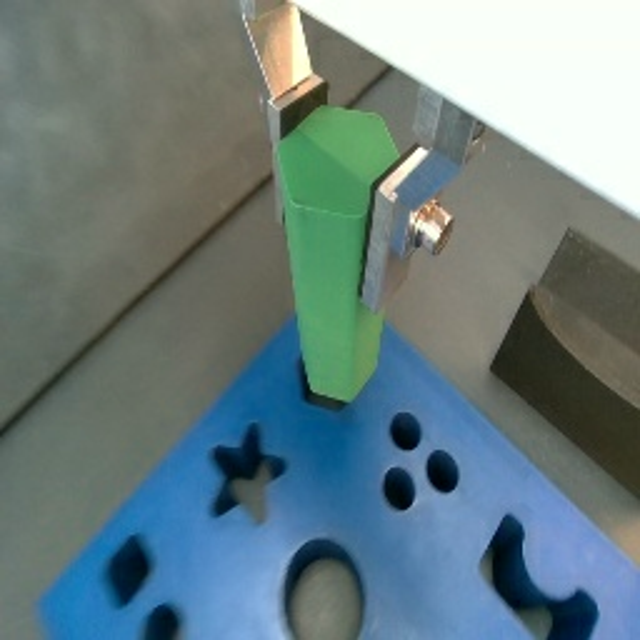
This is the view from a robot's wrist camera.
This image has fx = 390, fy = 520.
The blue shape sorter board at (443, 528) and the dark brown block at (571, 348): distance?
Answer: I'd say 118 mm.
